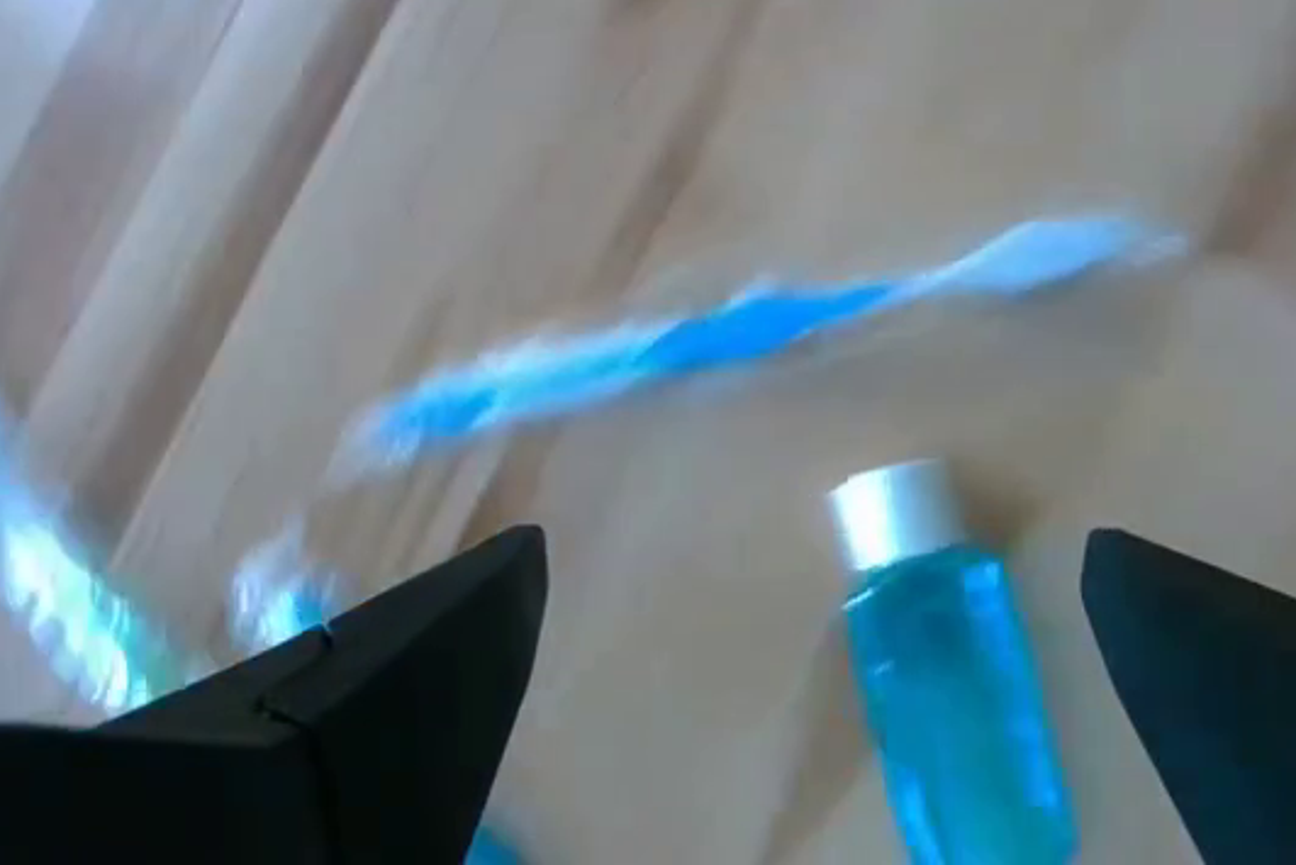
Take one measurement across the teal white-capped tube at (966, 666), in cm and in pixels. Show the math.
Real span ≈ 4.0 cm
Edges: (863, 694), (1030, 649)
Span in the image = √((1030 − 863)² + (694 − 649)²) = 173 px
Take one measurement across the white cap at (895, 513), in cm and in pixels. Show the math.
Real span ≈ 2.2 cm
Edges: (882, 469), (909, 557)
Span in the image = √((909 − 882)² + (557 − 469)²) = 92 px
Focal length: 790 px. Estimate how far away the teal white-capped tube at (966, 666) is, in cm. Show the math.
Distance from the camera = focal length × real span ÷ span in the image = 790 × 4.0 ÷ 173 = 18.3 cm
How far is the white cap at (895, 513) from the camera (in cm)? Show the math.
Distance from the camera = focal length × real span ÷ span in the image = 790 × 2.2 ÷ 92 = 18.9 cm
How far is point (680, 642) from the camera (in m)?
0.194
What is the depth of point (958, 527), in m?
0.187
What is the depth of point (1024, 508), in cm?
18.8
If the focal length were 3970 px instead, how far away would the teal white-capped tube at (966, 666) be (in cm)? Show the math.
Distance from the camera = focal length × real span ÷ span in the image = 3970 × 4.0 ÷ 173 = 91.8 cm
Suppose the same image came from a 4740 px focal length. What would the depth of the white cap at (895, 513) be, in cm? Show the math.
Distance from the camera = focal length × real span ÷ span in the image = 4740 × 2.2 ÷ 92 = 113.3 cm
